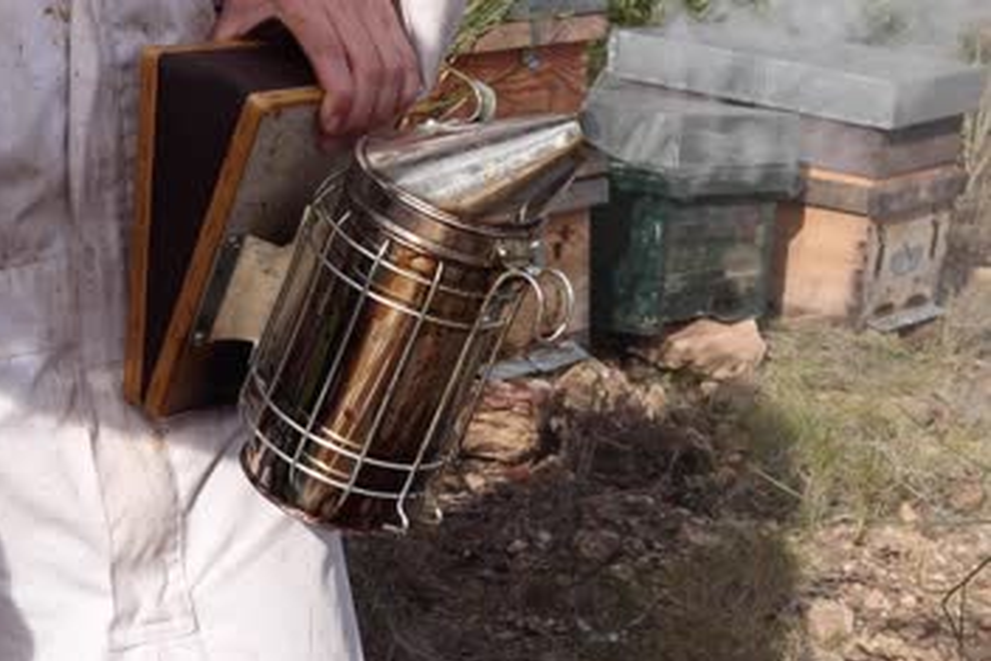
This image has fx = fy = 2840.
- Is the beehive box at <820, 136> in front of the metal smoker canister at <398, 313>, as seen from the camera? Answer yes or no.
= No.
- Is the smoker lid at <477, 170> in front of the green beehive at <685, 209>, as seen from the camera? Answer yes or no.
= Yes.
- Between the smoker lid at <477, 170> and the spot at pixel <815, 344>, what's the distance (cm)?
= 276.9
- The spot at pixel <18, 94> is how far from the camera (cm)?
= 156.4
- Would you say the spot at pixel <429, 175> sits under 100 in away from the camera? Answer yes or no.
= Yes.
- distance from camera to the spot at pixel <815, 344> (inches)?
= 165.2
